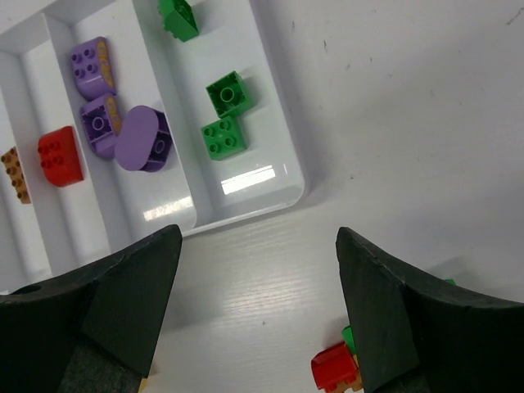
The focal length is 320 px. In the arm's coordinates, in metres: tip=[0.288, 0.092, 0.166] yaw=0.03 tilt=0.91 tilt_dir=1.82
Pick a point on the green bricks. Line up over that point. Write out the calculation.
Green bricks: at (223, 114)
Going straight down, the gripper lands at: (312, 215)
Gap right in the image ≈ -0.074 m
Gap up in the image ≈ 0.092 m
Image right, in the arm's axes = (cos(yaw), sin(yaw)) = (cos(0.03), sin(0.03)) = (1.000, 0.030)
Image up, in the arm's axes = (-sin(yaw), cos(yaw)) = (-0.030, 1.000)
Move = gap right × image right + gap up × image up = -0.074 × (1.000, 0.030) + 0.092 × (-0.030, 1.000) = (-0.077, 0.090) m
Goal = tip + move = (0.288, 0.092) + (-0.077, 0.090) = (0.211, 0.182) m
Length of the move = √((-0.077)² + 0.090²) = 0.118 m
Lined up already (within 0.02 m)? 0.118 ≥ 0.02, so no
